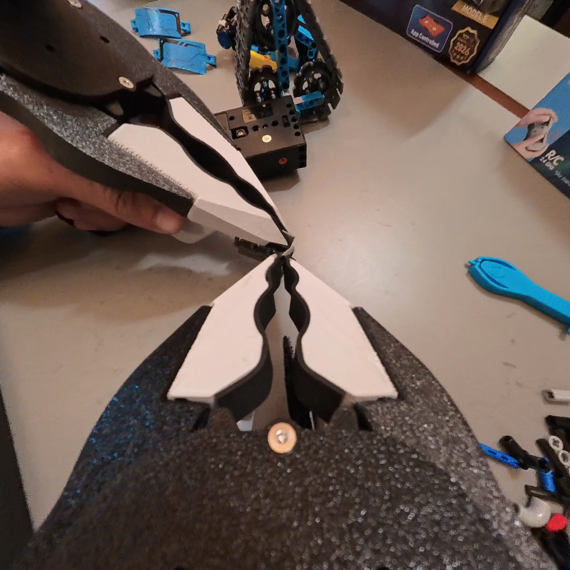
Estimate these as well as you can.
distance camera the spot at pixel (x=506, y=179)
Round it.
9 inches.
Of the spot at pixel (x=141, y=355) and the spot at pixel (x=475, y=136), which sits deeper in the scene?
The spot at pixel (x=475, y=136).
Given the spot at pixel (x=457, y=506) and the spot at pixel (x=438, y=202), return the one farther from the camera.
The spot at pixel (x=438, y=202).
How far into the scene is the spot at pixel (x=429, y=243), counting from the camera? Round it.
8 inches.
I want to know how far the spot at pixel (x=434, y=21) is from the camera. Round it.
11 inches.
